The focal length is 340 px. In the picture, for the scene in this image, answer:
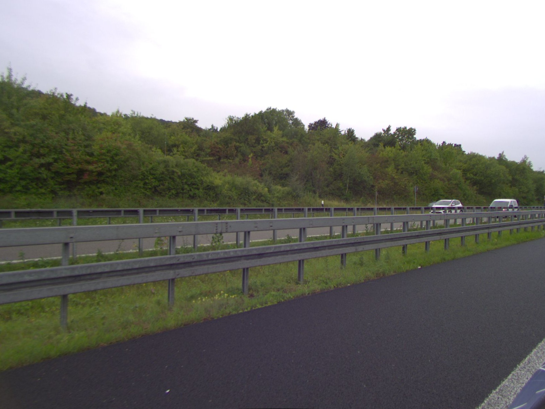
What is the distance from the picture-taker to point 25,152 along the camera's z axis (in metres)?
17.4

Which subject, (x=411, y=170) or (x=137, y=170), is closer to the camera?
(x=137, y=170)

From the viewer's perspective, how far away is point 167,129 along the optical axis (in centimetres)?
5768

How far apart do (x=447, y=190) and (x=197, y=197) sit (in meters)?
59.3

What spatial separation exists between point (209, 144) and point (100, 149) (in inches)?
1442

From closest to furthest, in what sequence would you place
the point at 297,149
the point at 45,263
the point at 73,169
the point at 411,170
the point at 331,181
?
the point at 45,263 → the point at 73,169 → the point at 297,149 → the point at 331,181 → the point at 411,170

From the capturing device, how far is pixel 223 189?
966 inches

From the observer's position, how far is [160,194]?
73.5 ft

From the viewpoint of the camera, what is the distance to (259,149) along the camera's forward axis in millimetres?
59318

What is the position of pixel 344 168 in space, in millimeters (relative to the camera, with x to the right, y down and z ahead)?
(12044, -5778, 55771)

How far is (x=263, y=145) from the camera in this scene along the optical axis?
60442mm

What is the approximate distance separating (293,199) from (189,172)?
9.36 m

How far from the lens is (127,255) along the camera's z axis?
750 centimetres

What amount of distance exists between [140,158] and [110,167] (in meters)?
2.20

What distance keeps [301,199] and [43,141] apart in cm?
1841

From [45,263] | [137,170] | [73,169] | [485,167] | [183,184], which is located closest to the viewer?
[45,263]

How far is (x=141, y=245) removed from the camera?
7771mm

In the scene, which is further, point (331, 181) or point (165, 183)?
point (331, 181)

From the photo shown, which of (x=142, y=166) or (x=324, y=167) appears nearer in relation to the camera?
(x=142, y=166)

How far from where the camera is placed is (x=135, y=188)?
21.1 meters

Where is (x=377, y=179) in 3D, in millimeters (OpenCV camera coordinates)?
(18891, -4387, 60583)

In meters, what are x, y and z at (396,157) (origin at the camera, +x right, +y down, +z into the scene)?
(24.62, -8.87, 66.18)

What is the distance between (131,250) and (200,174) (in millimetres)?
16223
